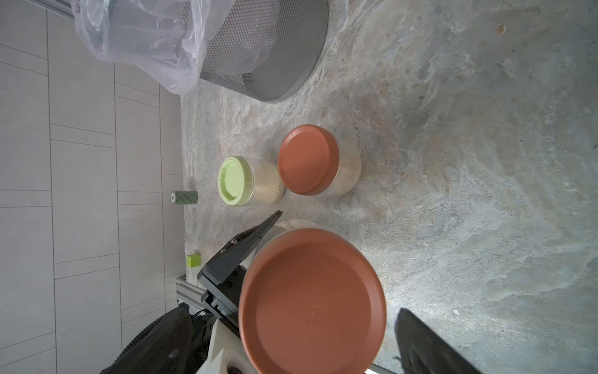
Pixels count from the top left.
When packing items in order from the camera's right side to its left side, would the gripper be packed before the green-lidded jar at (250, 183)?
yes

Suppose the rust-red lid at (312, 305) and the green-lidded jar traded spots. Would the rust-red lid then be nearer the camera than the green-lidded jar?
no

Moving straight from the camera at a steady speed, which of the green-lidded jar or the rust-red lid would be reached later?
the green-lidded jar

When the gripper slides sideways to push the green-lidded jar, which side of the gripper leads, left or right, from the camera's view?
left

If detections are sorted by top-left-origin y in ascending order, which comes first, the rust-red lid or the green-lidded jar?
the green-lidded jar

